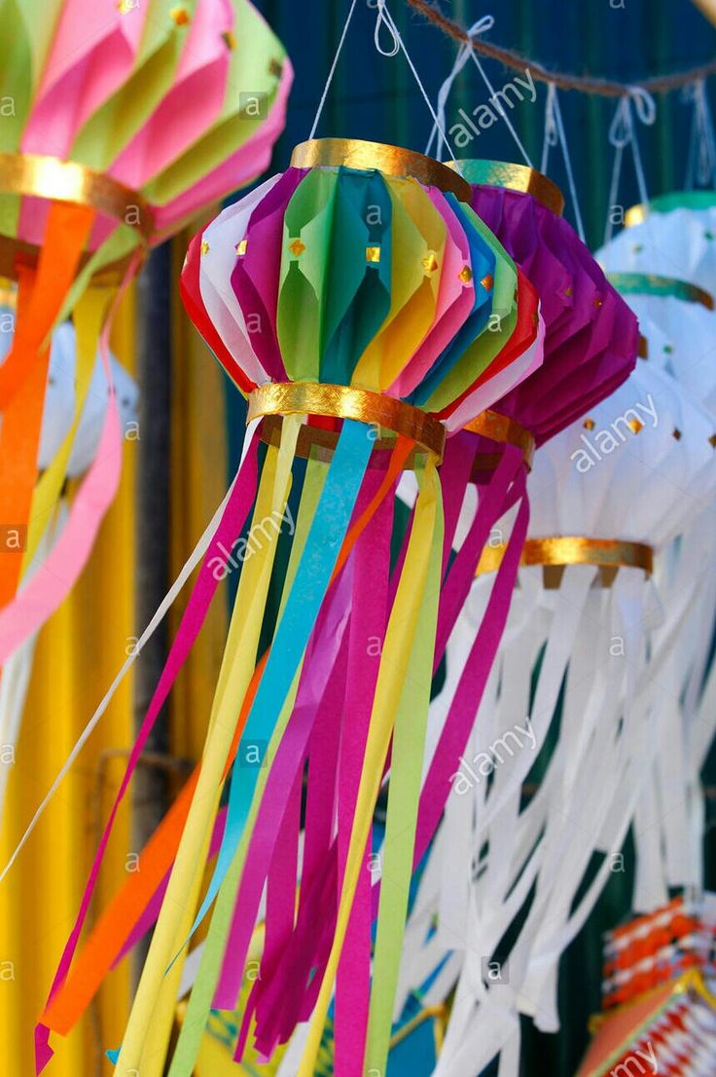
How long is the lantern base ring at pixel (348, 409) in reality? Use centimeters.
around 12.3 centimeters

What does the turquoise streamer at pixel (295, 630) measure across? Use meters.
It's about 0.021 meters across.

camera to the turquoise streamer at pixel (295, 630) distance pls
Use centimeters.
The turquoise streamer at pixel (295, 630) sits about 143.8 centimeters away.

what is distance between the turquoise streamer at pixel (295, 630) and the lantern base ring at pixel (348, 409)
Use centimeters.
14.5 centimeters or so.

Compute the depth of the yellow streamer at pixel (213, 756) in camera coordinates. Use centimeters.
It's about 140.0 centimeters away.

